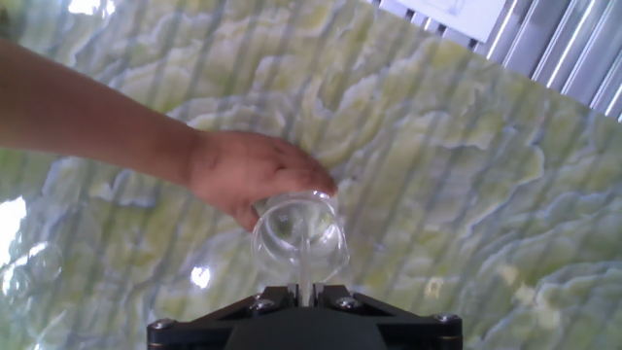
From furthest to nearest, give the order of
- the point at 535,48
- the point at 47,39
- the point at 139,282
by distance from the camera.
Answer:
the point at 139,282 → the point at 47,39 → the point at 535,48

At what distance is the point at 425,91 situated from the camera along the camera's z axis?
1.654 feet

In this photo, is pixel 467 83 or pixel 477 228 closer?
pixel 467 83

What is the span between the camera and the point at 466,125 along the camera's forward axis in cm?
50.8

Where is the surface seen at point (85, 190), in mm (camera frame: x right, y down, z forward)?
(-290, 24, 560)

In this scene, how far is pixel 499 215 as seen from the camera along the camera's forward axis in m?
0.526

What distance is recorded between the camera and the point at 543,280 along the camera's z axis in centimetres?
53.9

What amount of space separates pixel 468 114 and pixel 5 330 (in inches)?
26.37

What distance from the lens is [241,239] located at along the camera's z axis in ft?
1.801

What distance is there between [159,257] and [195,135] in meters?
0.230

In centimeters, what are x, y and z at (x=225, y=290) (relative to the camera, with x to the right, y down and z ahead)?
(-11.2, 15.2, 56.3)

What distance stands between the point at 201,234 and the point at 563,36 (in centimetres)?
48.1

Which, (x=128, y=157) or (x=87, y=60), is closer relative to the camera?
(x=128, y=157)

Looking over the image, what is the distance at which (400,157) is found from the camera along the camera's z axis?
1.709 feet

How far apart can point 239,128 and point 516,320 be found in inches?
16.43

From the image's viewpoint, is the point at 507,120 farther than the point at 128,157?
Yes

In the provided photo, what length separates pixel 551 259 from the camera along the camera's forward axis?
53.2cm

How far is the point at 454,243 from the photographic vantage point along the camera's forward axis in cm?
53.8

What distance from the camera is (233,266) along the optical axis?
557 mm

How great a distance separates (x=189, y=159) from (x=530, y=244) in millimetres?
408

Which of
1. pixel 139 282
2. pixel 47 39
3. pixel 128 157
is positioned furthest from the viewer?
pixel 139 282

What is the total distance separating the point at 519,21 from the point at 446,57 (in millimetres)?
85

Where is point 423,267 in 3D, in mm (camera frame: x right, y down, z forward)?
(136, 120, 547)
